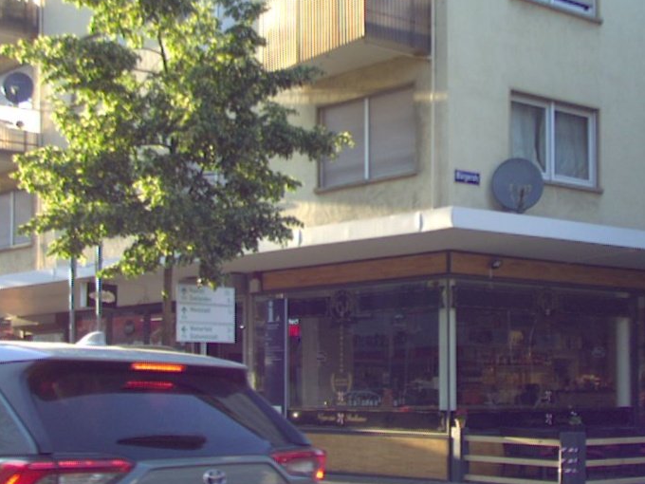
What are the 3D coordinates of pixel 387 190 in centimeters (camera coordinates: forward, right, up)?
(1617, 110, 83)

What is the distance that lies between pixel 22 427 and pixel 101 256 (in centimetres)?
1393

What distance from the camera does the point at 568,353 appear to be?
23.5 meters

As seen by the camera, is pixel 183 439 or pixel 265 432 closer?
pixel 183 439

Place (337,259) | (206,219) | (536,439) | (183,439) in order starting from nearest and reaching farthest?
(183,439), (206,219), (536,439), (337,259)

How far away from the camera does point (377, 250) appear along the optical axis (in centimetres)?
1517

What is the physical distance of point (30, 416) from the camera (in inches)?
129

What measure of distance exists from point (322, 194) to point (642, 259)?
18.8 ft

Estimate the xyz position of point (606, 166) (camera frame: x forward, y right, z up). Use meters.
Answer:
(17.41, 5.16, 1.31)

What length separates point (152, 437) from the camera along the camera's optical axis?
3406mm

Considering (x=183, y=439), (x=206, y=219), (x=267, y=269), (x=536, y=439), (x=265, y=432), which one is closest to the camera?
(x=183, y=439)

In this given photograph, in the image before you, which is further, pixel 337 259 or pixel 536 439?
pixel 337 259

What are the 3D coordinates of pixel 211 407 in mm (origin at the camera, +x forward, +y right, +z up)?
(3958, -466, -679)

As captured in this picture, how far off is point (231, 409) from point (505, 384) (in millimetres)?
18778

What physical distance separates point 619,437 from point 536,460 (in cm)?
370

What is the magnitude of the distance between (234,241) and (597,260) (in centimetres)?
718

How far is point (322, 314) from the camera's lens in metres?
16.7

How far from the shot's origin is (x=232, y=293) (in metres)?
13.2

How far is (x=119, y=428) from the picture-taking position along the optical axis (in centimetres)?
340

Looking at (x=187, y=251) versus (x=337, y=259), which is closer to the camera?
(x=187, y=251)

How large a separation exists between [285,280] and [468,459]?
5006 mm

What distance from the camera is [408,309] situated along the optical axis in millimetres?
15504

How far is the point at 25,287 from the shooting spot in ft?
66.2
